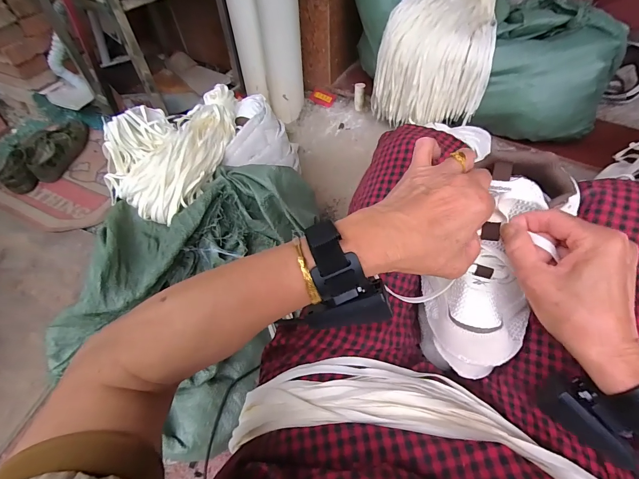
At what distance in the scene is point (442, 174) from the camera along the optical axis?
0.269m

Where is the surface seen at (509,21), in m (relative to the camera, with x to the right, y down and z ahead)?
(0.448, -0.515, 0.772)

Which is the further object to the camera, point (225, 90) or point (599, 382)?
point (225, 90)

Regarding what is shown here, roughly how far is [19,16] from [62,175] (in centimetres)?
51.9

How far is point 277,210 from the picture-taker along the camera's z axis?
0.641 m

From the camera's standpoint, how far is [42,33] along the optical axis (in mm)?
1136

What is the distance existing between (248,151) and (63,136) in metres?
0.831

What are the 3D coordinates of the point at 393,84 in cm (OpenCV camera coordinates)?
(19.0, -39.9, 84.2)

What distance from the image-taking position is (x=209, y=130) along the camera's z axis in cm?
71.2

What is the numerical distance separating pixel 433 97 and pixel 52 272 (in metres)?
1.052

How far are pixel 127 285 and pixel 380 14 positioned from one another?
2.781ft

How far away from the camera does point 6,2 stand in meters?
1.007

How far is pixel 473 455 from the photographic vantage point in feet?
0.772

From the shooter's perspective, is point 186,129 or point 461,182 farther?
point 186,129

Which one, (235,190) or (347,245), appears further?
(235,190)

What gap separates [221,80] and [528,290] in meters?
1.262

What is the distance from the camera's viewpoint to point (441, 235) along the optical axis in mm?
248

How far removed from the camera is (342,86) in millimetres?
1063

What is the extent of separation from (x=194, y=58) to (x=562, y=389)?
1.542 metres

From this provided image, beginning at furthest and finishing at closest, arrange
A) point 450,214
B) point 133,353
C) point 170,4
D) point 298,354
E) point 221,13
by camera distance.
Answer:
point 170,4
point 221,13
point 298,354
point 450,214
point 133,353

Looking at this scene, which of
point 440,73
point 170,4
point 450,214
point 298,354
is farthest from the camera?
point 170,4

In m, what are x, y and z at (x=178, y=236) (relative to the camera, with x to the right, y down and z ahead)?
(-0.243, -0.006, 0.562)

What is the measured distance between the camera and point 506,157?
0.323 m
